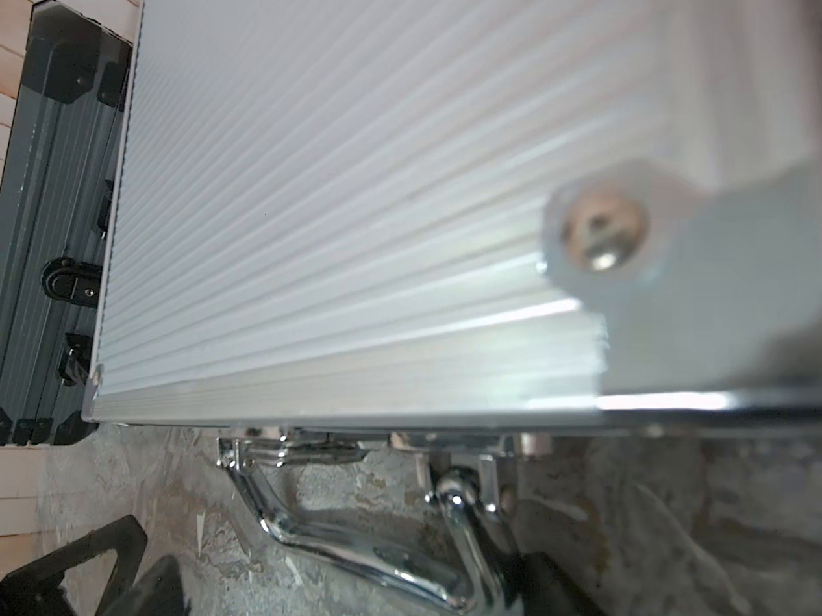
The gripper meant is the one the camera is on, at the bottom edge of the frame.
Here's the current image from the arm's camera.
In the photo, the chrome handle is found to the right of the gripper.
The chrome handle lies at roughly 4.2 inches from the camera.
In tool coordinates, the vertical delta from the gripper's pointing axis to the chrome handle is 0.5 inches down.
